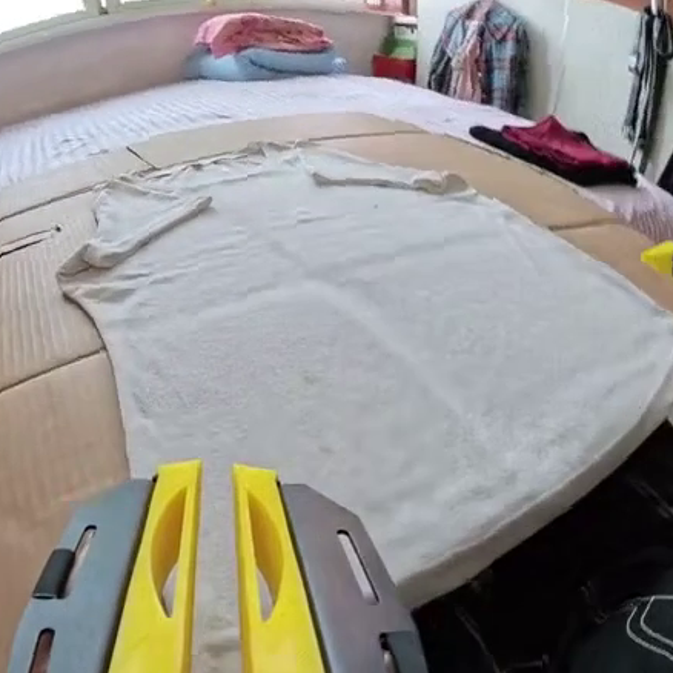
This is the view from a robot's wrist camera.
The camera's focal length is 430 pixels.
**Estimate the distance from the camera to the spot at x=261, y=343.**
47.6 cm

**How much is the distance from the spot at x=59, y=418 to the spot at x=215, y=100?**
226.9 cm

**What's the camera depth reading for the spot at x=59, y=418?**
37.1 cm

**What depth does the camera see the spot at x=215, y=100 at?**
216.5 cm

